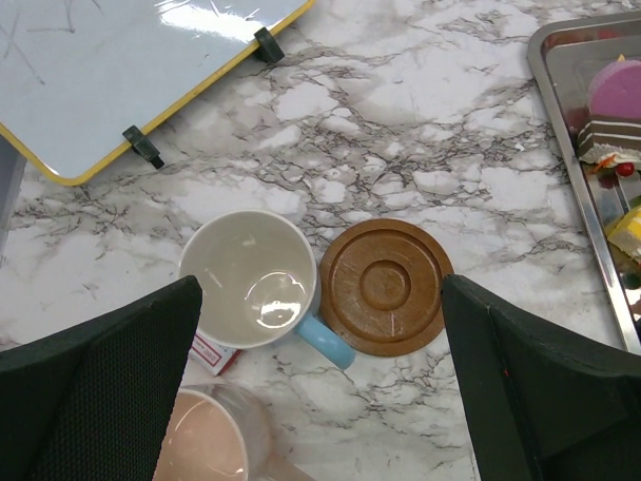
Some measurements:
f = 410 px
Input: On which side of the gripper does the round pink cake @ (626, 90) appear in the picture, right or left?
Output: Right
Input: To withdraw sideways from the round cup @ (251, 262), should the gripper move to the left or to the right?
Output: Right
